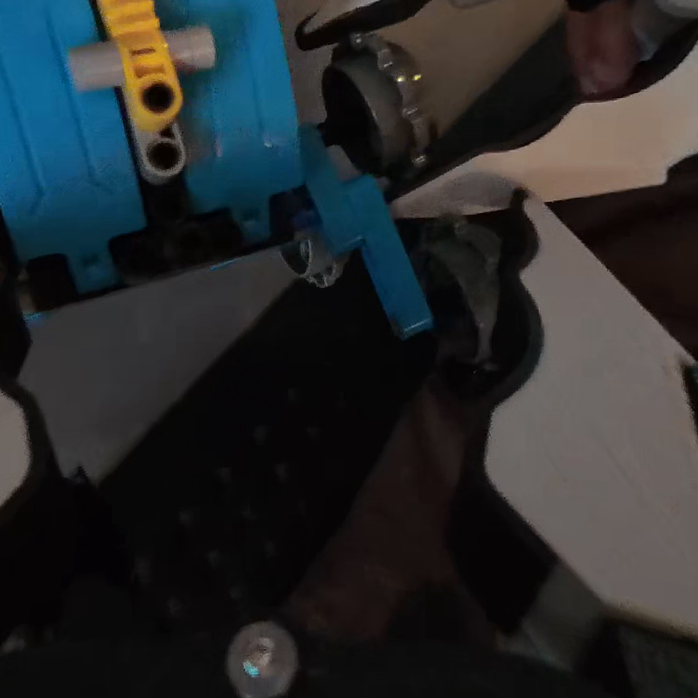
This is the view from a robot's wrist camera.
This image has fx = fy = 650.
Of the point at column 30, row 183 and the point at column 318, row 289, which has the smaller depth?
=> point at column 30, row 183
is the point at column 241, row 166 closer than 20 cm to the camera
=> Yes
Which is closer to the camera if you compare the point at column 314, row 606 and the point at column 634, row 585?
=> point at column 634, row 585
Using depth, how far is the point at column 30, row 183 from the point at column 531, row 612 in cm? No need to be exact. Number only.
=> 9
